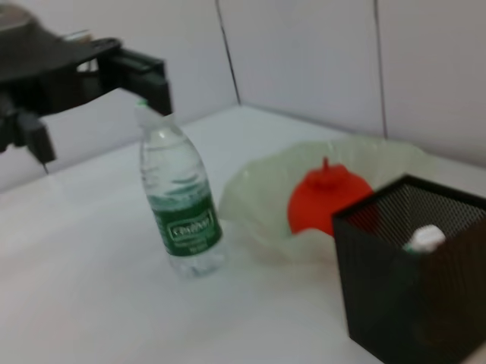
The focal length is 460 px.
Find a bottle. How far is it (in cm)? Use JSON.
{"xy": [180, 202], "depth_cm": 41.7}
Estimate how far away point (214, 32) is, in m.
0.922
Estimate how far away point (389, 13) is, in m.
0.574
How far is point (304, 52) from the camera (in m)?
0.748
